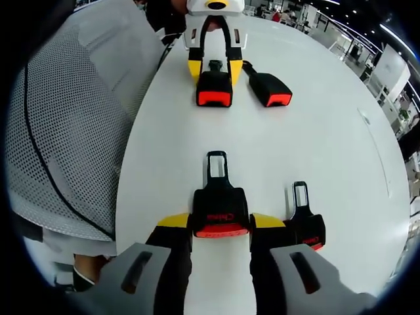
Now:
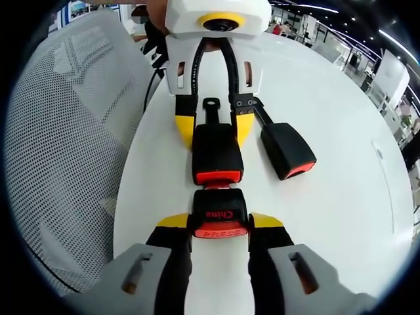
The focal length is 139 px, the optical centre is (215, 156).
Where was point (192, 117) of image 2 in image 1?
[200, 61]
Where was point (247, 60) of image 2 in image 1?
[236, 28]
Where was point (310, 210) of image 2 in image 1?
[293, 133]
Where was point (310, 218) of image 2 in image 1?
[294, 138]
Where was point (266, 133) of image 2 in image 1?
[252, 77]
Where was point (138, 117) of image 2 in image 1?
[152, 75]
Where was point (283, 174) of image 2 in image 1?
[265, 100]
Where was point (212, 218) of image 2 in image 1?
moved
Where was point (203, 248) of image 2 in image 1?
[203, 148]
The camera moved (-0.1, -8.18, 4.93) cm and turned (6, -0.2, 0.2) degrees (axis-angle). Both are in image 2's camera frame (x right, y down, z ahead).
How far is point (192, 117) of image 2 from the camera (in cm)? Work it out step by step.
Match in image 1: (200, 61)
Lens distortion: too large to triangulate
Depth by eye ≈ 13.7 cm
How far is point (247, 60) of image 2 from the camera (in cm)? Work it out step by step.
Match in image 1: (236, 28)
Lens distortion: too large to triangulate
Depth by eye ≈ 10.9 cm
